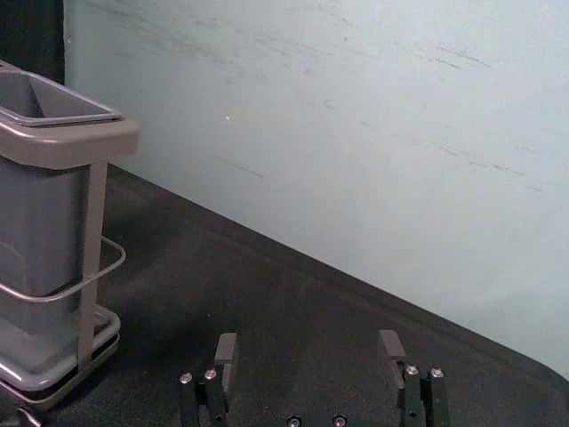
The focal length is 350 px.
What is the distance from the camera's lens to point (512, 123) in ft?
1.86

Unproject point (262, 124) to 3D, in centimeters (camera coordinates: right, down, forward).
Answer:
(-4.2, -18.0, 69.9)

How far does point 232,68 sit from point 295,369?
58.0cm

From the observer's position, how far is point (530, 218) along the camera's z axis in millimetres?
609

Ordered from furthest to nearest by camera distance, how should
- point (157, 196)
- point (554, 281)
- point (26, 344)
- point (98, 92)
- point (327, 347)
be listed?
point (98, 92), point (554, 281), point (157, 196), point (327, 347), point (26, 344)

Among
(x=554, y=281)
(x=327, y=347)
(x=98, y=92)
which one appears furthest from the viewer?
(x=98, y=92)

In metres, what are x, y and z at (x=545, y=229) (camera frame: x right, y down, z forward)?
(0.458, 0.026, 0.607)

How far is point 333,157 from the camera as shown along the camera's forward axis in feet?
2.23

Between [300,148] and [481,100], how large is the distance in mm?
322

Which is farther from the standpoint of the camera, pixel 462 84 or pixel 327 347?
pixel 462 84

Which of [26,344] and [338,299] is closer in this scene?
[26,344]

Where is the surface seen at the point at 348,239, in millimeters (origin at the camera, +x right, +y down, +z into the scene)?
(136, 53, 729)

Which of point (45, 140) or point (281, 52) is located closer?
point (45, 140)

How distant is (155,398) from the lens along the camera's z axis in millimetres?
222

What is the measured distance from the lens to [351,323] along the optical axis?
1.137ft

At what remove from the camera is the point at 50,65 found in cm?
74.8

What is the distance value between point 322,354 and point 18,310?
0.725 feet

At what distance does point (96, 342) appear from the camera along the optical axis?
0.727 ft

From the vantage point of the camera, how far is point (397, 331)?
14.09 inches

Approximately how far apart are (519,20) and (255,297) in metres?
0.56

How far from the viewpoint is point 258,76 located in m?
0.67

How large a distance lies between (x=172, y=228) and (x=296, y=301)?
16.4 cm

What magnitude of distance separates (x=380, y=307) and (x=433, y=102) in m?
0.39
